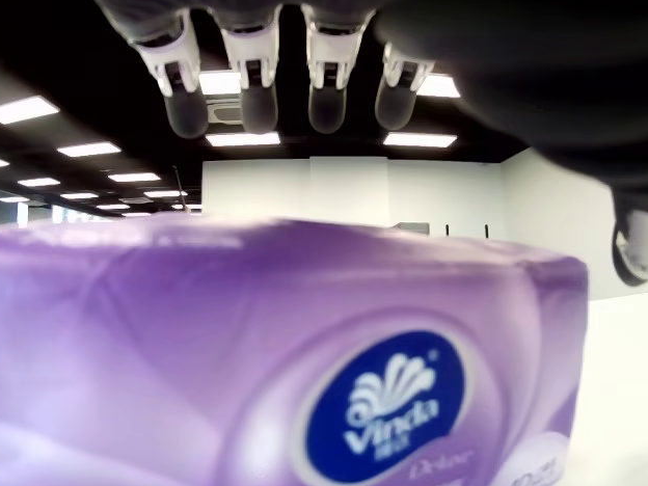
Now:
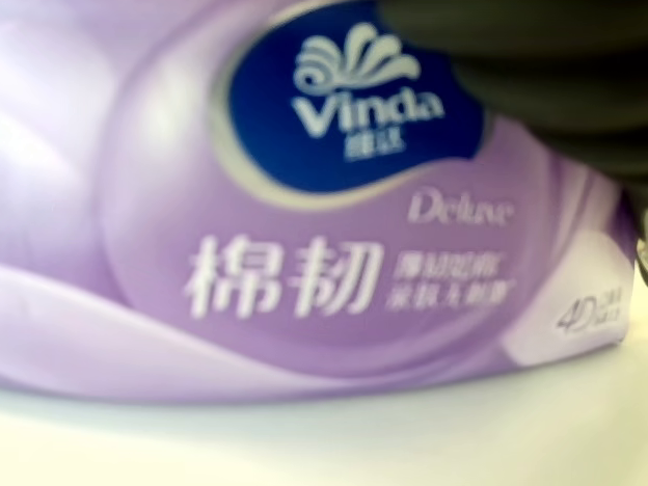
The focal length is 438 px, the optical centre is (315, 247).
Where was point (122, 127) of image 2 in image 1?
[219, 464]
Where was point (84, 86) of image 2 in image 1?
[184, 438]
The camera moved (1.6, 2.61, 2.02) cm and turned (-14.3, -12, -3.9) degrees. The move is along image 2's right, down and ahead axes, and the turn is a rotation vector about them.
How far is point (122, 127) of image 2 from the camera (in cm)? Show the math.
Match in image 1: (219, 464)
Lens distortion: too large to triangulate
Depth by eye ≈ 3.7 cm
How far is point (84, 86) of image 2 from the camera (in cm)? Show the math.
Match in image 1: (184, 438)
Lens distortion: too large to triangulate
Depth by eye ≈ 3.5 cm
